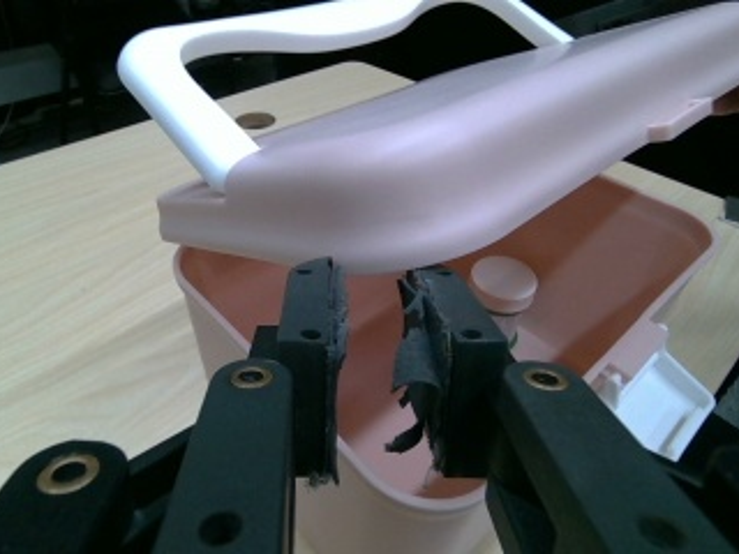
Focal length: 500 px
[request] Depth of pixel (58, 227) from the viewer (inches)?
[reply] 16.5 in
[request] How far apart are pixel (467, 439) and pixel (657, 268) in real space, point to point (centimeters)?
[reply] 24.0 cm
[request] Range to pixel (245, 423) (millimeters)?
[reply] 60 mm
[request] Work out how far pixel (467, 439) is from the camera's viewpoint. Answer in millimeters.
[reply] 81 mm
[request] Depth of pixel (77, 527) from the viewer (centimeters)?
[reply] 4.7 cm
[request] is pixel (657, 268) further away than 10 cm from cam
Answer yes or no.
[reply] yes
